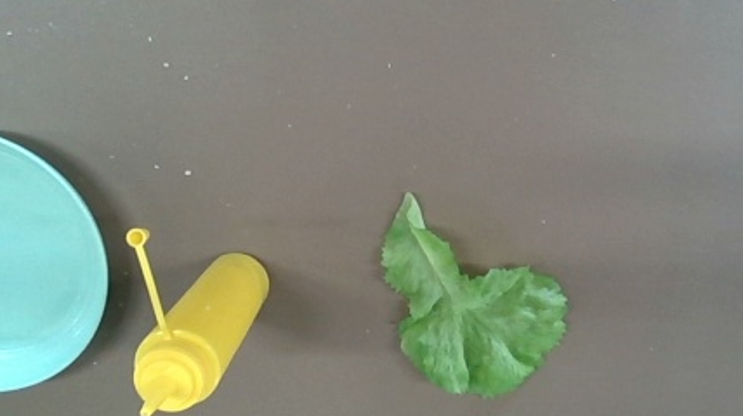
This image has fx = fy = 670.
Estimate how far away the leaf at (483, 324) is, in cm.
51.8
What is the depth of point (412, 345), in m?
0.50
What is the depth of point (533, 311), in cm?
50.4
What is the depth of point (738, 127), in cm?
47.8
